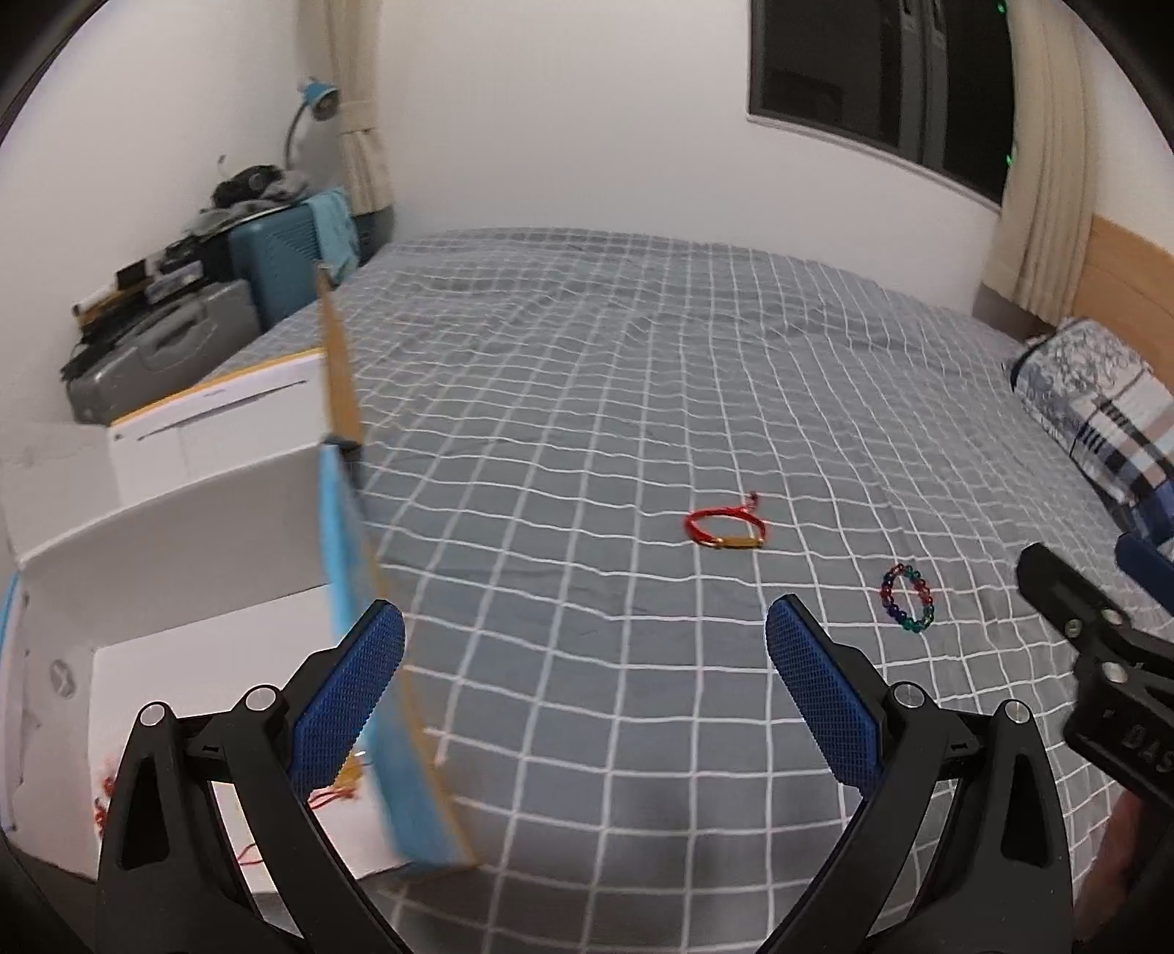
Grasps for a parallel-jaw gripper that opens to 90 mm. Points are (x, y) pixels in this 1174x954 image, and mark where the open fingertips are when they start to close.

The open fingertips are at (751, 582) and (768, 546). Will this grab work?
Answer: No

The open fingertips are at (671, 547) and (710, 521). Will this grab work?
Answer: Yes

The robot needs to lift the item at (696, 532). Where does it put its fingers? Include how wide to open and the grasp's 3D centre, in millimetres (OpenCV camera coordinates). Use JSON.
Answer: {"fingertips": [[706, 559], [726, 525]], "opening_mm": 44, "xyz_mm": [106, 48, 350]}

